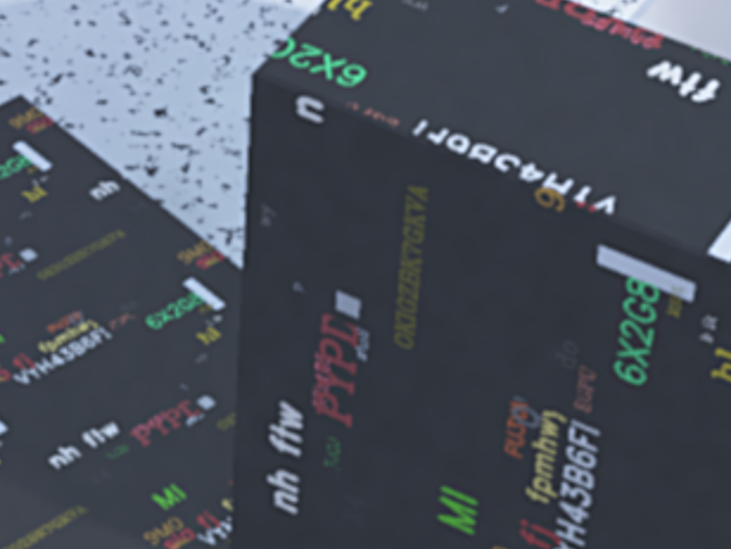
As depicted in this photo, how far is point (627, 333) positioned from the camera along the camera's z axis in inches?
22.88

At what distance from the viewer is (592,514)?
61.3cm

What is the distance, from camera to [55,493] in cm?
91.1

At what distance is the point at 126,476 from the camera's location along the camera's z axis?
917mm

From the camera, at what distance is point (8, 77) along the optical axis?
1.081 meters

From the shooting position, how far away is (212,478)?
91.8 cm

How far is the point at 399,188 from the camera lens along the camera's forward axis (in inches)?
23.19
